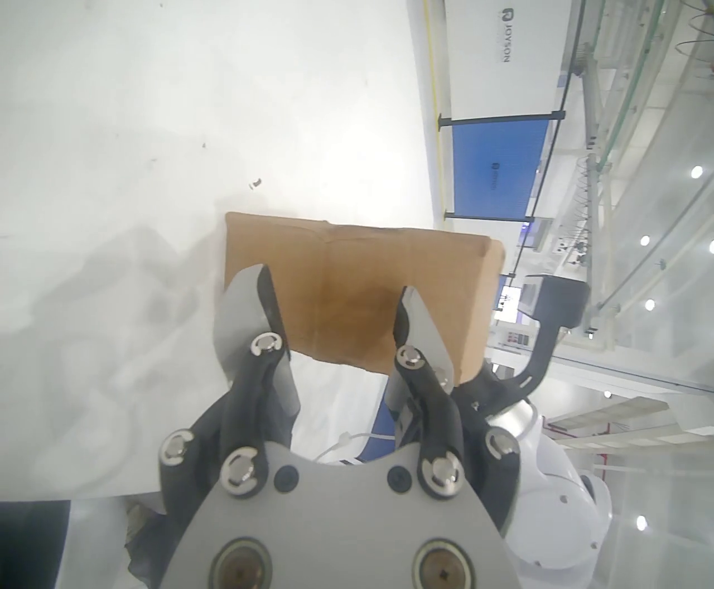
nearest pick (the point at <473, 250>, the point at <602, 54>) ... The point at <473, 250>
depth of the carton at <358, 268> ... 5.6 inches
dist the point at <371, 193> to the carton at <358, 268> ... 10.1 inches
